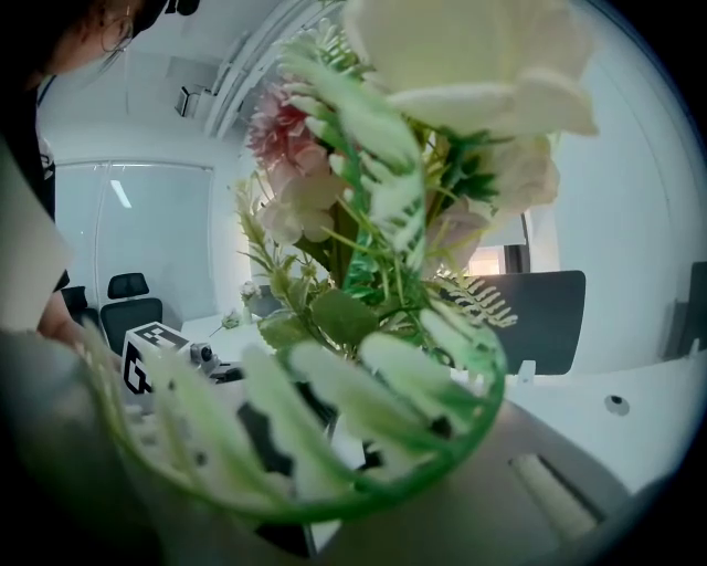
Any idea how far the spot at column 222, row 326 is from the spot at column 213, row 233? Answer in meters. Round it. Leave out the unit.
1.0
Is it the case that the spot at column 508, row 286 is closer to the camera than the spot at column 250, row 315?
yes
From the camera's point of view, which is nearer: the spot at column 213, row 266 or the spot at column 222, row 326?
spot at column 222, row 326
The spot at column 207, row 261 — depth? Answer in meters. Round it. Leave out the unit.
1.3
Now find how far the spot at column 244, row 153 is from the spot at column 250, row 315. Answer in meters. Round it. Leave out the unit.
1.7
